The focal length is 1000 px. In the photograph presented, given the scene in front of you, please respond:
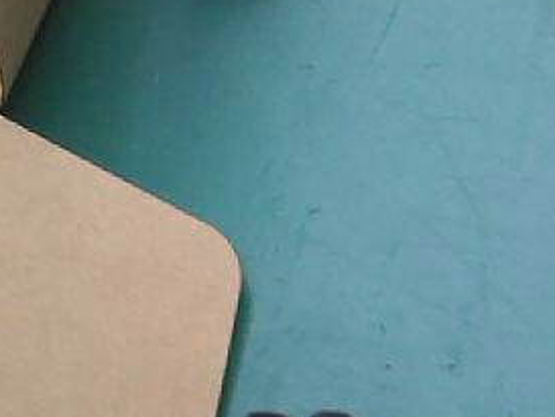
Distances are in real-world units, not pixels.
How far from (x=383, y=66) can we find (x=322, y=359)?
0.11m

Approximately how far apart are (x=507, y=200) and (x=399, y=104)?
1.98 inches

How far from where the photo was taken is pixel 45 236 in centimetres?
34.4

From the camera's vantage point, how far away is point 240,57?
363 millimetres

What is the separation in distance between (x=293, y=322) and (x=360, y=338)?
0.02 m

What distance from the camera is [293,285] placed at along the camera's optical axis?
1.084 feet

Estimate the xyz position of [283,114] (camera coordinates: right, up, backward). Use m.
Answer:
(0.002, 0.033, -0.353)

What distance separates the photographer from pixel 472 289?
32.4 cm

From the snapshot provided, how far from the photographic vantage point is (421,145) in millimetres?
343

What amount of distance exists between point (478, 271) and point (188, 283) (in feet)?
0.31

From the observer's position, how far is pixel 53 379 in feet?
1.07

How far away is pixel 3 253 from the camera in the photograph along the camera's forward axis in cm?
34.3

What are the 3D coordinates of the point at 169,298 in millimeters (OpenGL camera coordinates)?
(-36, -30, -332)

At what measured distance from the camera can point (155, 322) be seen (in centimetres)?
32.9

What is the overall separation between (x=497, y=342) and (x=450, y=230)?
0.131ft

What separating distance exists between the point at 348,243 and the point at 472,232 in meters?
0.04

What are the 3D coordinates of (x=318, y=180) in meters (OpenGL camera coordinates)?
(0.014, 0.010, -0.343)

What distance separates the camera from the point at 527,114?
0.34m
